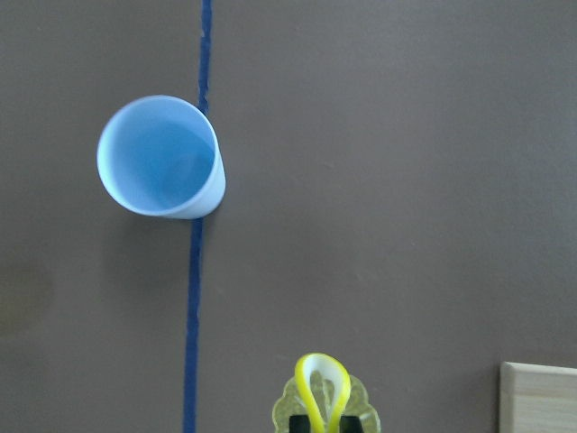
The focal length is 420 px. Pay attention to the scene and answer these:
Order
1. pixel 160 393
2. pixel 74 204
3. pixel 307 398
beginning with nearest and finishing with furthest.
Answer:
pixel 307 398, pixel 160 393, pixel 74 204

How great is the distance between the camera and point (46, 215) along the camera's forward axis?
34.3 cm

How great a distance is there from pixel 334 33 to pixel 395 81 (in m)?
0.068

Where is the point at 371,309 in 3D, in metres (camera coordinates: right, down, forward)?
(0.064, 0.074, 0.325)

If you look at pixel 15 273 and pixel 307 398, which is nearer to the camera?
pixel 307 398

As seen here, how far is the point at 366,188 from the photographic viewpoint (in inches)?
13.43

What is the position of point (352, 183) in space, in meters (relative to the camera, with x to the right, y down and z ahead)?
(0.052, -0.026, 0.342)

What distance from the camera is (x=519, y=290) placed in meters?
0.325

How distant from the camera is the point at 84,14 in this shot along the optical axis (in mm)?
371

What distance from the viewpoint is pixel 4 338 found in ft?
1.073

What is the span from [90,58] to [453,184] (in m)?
0.328

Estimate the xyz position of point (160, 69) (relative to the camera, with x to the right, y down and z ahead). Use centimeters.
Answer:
(-11.2, -12.7, 36.2)

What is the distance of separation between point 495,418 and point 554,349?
0.228 feet

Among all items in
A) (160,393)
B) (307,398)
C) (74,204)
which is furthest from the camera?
(74,204)

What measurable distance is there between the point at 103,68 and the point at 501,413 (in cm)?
42.3

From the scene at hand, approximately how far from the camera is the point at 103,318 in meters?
0.328

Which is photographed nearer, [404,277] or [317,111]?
[404,277]

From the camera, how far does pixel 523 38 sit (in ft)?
1.174

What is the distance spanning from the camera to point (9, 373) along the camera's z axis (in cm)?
32.3

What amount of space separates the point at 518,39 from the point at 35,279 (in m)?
0.451

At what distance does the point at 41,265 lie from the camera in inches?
13.23

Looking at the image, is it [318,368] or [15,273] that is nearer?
[318,368]

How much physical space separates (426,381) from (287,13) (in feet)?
1.066
